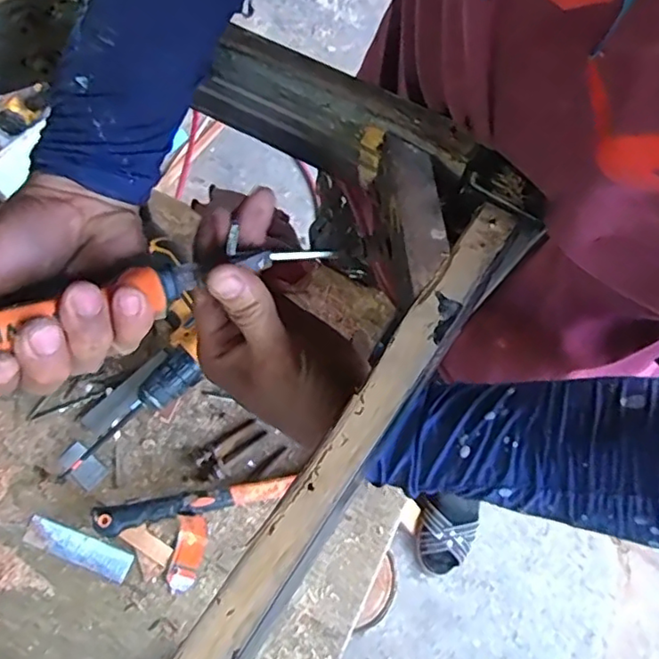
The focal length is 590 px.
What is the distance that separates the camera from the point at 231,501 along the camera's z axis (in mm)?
626

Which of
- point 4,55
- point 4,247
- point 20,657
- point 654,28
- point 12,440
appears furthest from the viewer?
point 12,440

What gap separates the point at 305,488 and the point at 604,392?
16.8 centimetres

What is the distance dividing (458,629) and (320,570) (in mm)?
572

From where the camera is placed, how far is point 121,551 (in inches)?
25.07

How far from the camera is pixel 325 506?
249 mm

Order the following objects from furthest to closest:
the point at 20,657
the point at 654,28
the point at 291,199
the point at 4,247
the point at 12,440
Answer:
the point at 291,199 > the point at 12,440 > the point at 20,657 > the point at 4,247 > the point at 654,28

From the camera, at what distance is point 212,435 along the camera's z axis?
680 millimetres

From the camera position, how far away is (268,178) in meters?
1.443

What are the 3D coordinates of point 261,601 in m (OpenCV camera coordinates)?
(-0.027, 0.107, 0.235)

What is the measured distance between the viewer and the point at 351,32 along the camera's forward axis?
5.156 feet

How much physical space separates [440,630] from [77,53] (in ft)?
3.545

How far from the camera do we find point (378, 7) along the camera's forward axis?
161.0 centimetres

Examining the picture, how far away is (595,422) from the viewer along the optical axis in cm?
29.9

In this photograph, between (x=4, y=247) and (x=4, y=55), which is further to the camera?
(x=4, y=55)

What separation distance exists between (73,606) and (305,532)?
19.62 inches

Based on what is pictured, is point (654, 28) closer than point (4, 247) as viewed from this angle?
Yes

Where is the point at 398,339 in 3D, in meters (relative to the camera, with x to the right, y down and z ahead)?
(0.032, 0.005, 0.276)

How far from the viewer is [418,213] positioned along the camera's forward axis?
11.89 inches

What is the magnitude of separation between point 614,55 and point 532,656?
3.756ft

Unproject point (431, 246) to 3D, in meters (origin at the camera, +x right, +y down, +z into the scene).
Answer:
(0.051, -0.041, 0.295)

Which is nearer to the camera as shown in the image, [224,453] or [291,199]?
[224,453]

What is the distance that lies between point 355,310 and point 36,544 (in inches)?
17.48
